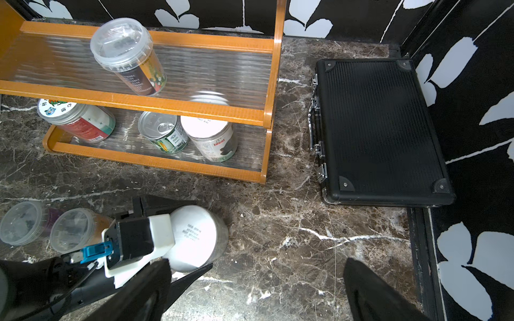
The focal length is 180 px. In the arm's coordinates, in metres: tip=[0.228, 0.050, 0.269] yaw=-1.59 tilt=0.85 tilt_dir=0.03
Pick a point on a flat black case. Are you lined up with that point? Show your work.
Flat black case: at (375, 131)
Where the gripper would land if lowered vertically: (264, 250)
Offset right in the picture ≈ 0.213 m
Offset up in the picture ≈ 0.194 m
Picture right, in the arm's axes = (cos(yaw), sin(yaw)) = (cos(-1.59), sin(-1.59)) = (-0.019, -1.000)
Picture up, in the arm's axes = (-sin(yaw), cos(yaw)) = (1.000, -0.019)
Move = offset right × picture right + offset up × picture up = 0.213 × (-0.019, -1.000) + 0.194 × (1.000, -0.019) = (0.190, -0.217) m
Target = tip + move = (0.228, 0.050) + (0.190, -0.217) = (0.418, -0.167) m
Distance to move = √(0.190² + (-0.217)²) = 0.288 m
Lined up (within 0.02 m)? 0.288 ≥ 0.02, so no
